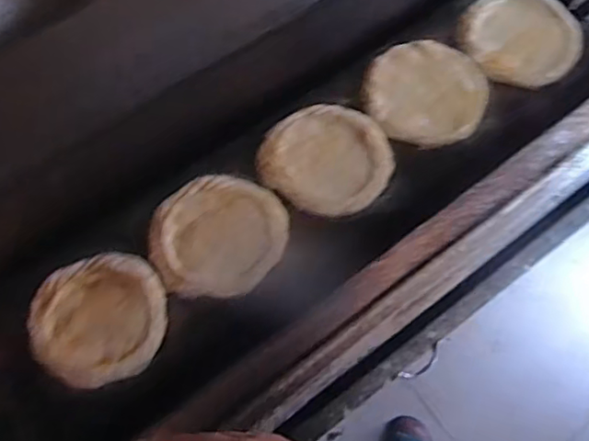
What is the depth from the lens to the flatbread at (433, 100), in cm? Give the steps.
Opposite edges: (362, 93), (490, 93)
Physical size across the view ≈ 15.2 cm
Size in the image = 490 - 362 = 128 px
Focal length ≈ 590 px
Depth = focal length · physical size / size in the image = 590 · 15.2 / 128 = 70.1 cm
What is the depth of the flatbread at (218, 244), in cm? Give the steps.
Opposite edges: (147, 236), (289, 236)
Physical size across the view ≈ 15.3 cm
Size in the image = 289 - 147 = 142 px
Depth = focal length · physical size / size in the image = 590 · 15.3 / 142 = 63.6 cm
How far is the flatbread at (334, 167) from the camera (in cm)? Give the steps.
Opposite edges: (255, 162), (395, 162)
Physical size across the view ≈ 15.9 cm
Size in the image = 395 - 255 = 140 px
Depth = focal length · physical size / size in the image = 590 · 15.9 / 140 = 67.0 cm
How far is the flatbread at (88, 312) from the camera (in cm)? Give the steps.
Opposite edges: (26, 320), (168, 320)
Physical size across the view ≈ 14.4 cm
Size in the image = 168 - 26 = 142 px
Depth = focal length · physical size / size in the image = 590 · 14.4 / 142 = 59.8 cm
